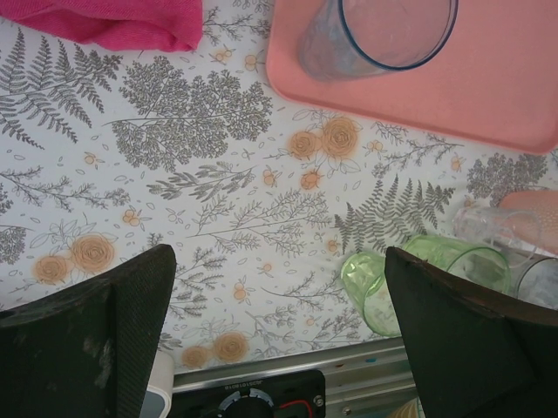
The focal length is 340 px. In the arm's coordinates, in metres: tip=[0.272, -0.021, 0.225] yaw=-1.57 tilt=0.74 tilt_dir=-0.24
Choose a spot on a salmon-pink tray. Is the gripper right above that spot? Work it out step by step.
Salmon-pink tray: pixel (486, 91)
Spot straight below the gripper: (235, 196)
Error right in the picture ≈ 0.294 m
Error up in the picture ≈ 0.118 m
Picture right, in the arm's axes = (cos(yaw), sin(yaw)) = (cos(-1.57), sin(-1.57)) = (0.001, -1.000)
Picture up, in the arm's axes = (-sin(yaw), cos(yaw)) = (1.000, 0.001)
Move = error right × picture right + error up × picture up = 0.294 × (0.001, -1.000) + 0.118 × (1.000, 0.001) = (0.118, -0.294) m
Target = tip + move = (0.272, -0.021) + (0.118, -0.294) = (0.390, -0.315) m
Length of the move = √(0.118² + (-0.294)²) = 0.317 m
Lined up (within 0.02 m)? 0.317 ≥ 0.02, so no
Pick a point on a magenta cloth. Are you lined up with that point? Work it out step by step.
Magenta cloth: pixel (166, 25)
Spot straight below the gripper: (235, 196)
Error right in the picture ≈ -0.060 m
Error up in the picture ≈ 0.154 m
Picture right, in the arm's axes = (cos(yaw), sin(yaw)) = (cos(-1.57), sin(-1.57)) = (0.001, -1.000)
Picture up, in the arm's axes = (-sin(yaw), cos(yaw)) = (1.000, 0.001)
Move = error right × picture right + error up × picture up = -0.060 × (0.001, -1.000) + 0.154 × (1.000, 0.001) = (0.154, 0.060) m
Target = tip + move = (0.272, -0.021) + (0.154, 0.060) = (0.426, 0.039) m
Length of the move = √(0.154² + 0.060²) = 0.165 m
Lined up (within 0.02 m)? 0.165 ≥ 0.02, so no
